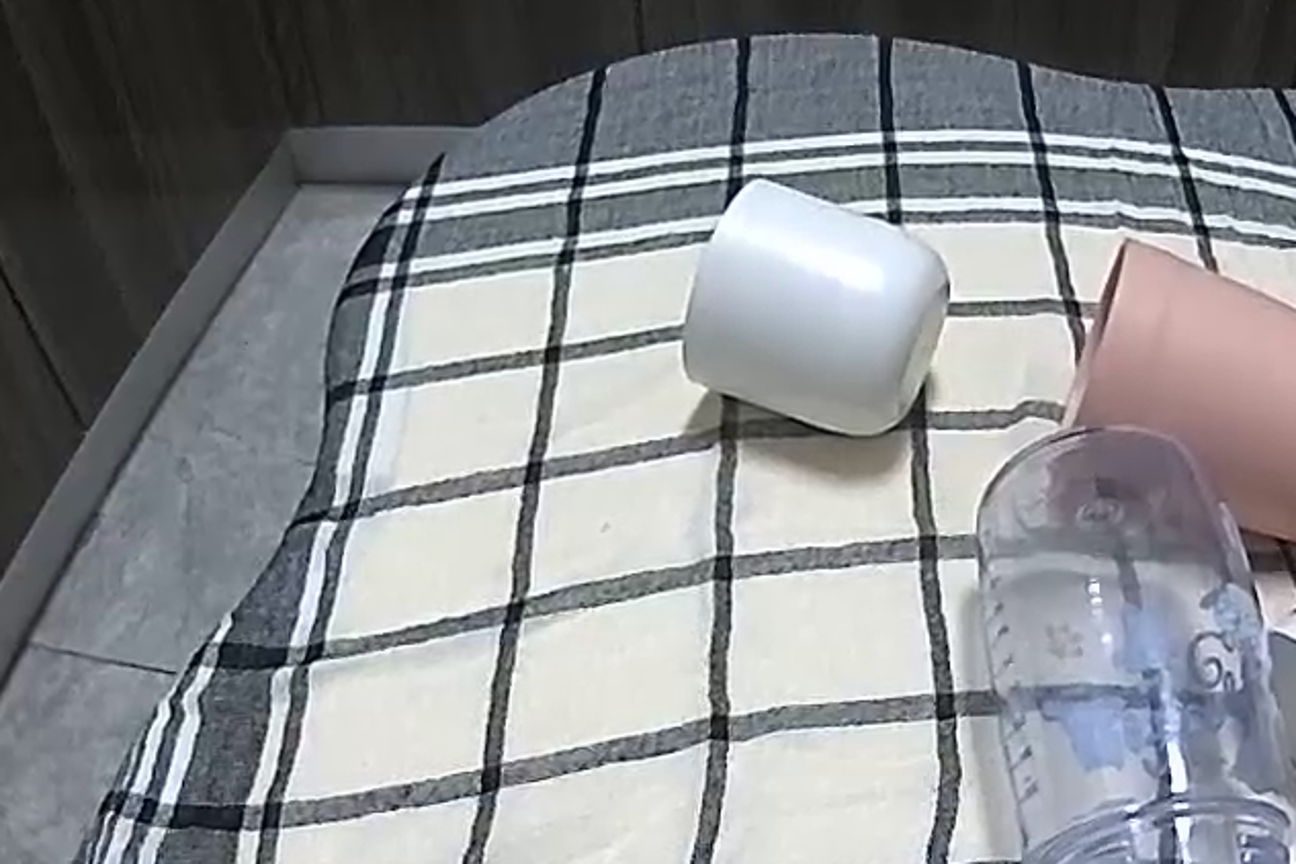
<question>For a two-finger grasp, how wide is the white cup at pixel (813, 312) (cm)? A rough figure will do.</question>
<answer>7 centimeters.</answer>
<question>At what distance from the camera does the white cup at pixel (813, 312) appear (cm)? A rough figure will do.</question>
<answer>35 centimeters.</answer>
